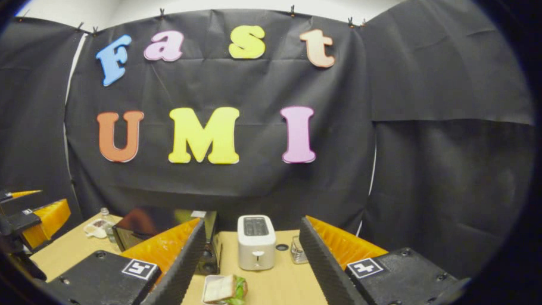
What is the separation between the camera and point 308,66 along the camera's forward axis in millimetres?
898

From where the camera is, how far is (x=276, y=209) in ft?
3.041

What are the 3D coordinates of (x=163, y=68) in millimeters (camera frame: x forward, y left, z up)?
(811, 562, 518)

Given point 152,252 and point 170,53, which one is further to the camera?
point 170,53

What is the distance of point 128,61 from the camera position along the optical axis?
28.82 inches

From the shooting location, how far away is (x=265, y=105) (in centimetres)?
90.1

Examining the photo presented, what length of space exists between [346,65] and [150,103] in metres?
1.078

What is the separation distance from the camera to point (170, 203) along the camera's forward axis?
0.865 metres

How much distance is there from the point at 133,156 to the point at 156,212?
0.442m

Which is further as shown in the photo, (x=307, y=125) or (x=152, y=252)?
(x=307, y=125)

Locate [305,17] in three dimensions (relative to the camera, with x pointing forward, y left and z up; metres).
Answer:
(0.881, -0.256, 0.930)

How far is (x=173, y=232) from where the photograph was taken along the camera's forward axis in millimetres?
110

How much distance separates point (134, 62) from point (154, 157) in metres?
0.636

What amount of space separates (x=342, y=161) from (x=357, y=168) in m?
0.101

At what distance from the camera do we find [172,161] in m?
0.864

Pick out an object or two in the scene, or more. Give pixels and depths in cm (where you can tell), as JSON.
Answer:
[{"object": "toaster", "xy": [255, 234], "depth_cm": 56.8}, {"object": "small white tray", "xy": [208, 300]}, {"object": "oven", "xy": [159, 229]}]

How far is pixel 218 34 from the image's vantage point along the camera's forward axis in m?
0.834

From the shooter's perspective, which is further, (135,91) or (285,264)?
(135,91)
